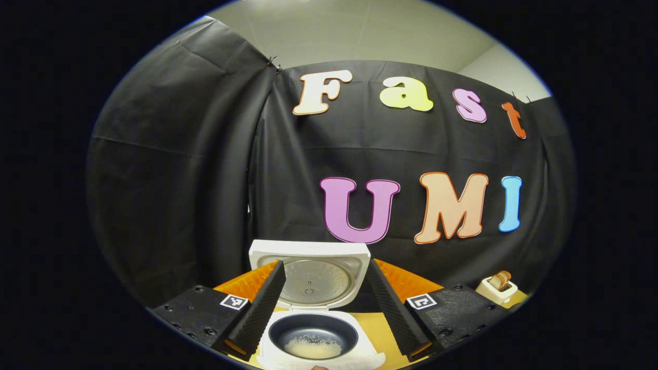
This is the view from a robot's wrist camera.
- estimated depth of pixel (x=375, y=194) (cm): 62.8
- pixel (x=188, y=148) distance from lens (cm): 34.8
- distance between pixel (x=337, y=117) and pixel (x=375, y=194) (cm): 41.3
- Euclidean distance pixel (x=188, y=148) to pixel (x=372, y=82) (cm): 84.2
